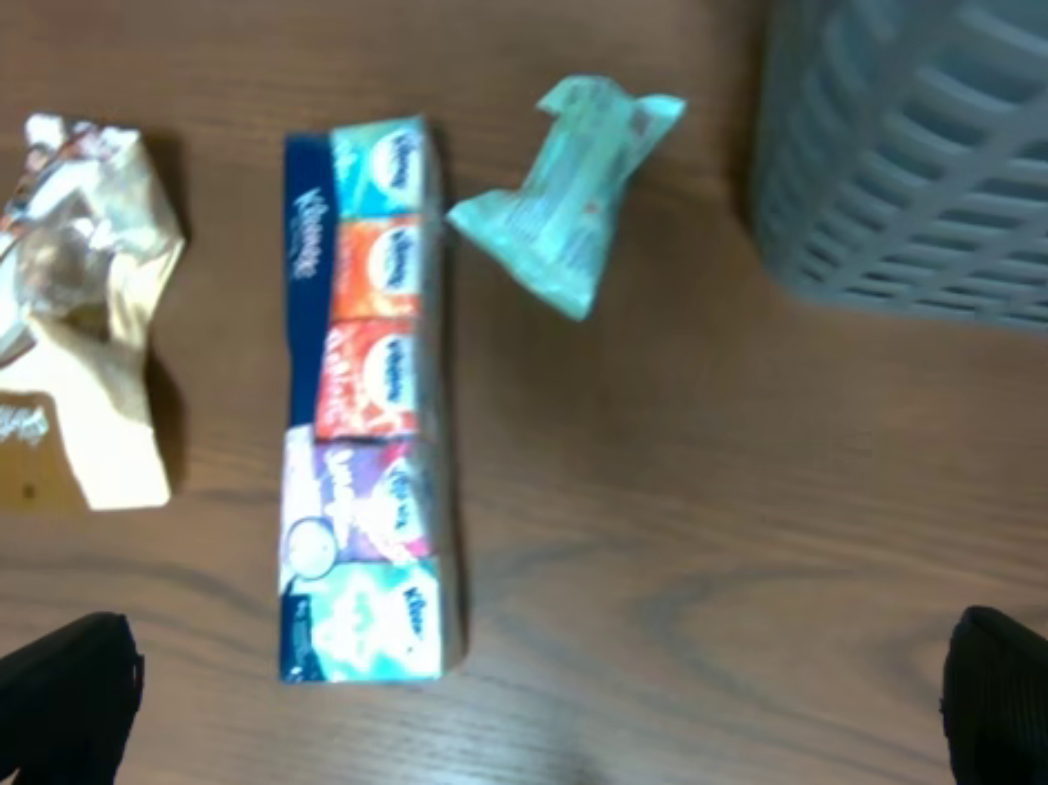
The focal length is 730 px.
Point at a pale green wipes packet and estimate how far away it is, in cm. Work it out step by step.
Pixel: (544, 225)
Edges: (513, 274), (604, 79)
Apparent size = √((604 − 513)² + (274 − 79)²) = 215 px
Physical size ≈ 10.9 cm
Depth = focal length × physical size / apparent size = 730 × 10.9 / 215 = 37.0 cm
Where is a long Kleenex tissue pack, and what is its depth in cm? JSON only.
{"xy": [370, 630], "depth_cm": 31.1}
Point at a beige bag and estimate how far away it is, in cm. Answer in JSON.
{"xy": [38, 423], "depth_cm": 35.8}
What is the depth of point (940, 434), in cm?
35.7
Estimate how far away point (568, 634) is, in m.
0.356
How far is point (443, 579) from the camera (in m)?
0.328
